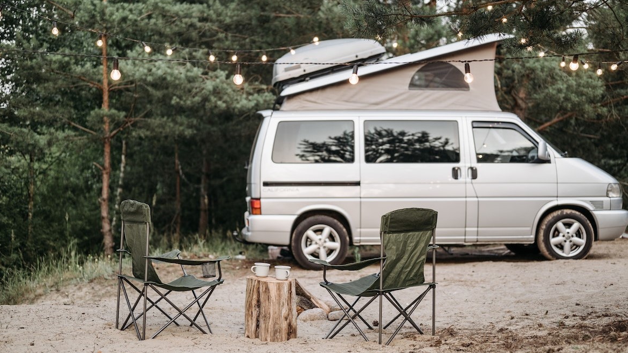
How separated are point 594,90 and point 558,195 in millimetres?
3005

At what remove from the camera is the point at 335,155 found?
8.48 metres

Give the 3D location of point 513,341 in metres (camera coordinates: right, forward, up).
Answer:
(1.38, 4.64, -1.13)

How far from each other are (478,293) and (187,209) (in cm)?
1086

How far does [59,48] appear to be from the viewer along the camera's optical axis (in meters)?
13.0

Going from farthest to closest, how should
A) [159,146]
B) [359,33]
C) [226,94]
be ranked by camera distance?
[159,146] → [226,94] → [359,33]

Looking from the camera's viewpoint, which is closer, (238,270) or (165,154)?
(238,270)

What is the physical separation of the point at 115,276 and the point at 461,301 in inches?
164

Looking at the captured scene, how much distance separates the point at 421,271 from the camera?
504 cm

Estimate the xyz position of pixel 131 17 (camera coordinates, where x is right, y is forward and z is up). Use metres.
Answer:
(-2.98, 11.17, 2.60)

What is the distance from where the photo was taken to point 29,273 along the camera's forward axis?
35.5 feet

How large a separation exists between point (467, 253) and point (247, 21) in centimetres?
587

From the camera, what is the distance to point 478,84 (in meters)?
8.81

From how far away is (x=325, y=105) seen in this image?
8701 mm

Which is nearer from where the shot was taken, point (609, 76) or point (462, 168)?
point (462, 168)

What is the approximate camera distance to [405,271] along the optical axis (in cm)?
499

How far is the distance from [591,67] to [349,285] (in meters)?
7.71

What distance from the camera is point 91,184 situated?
15.3 m

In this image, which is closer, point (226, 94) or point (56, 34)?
point (56, 34)

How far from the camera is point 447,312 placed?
20.2 ft

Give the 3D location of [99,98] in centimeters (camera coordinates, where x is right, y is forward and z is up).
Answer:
(-404, 1287, 146)

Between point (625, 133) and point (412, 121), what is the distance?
6.00 meters

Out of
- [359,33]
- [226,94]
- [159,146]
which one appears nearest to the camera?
[359,33]
